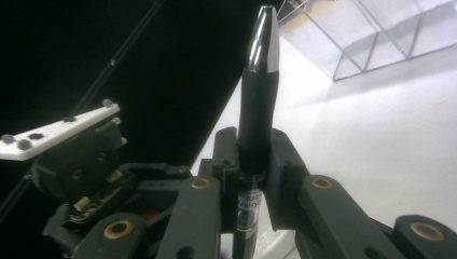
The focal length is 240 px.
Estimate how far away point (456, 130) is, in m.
0.15
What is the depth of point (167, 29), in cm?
126.2
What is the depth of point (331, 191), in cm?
6.6
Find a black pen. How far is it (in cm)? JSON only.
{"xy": [261, 72], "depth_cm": 7.6}
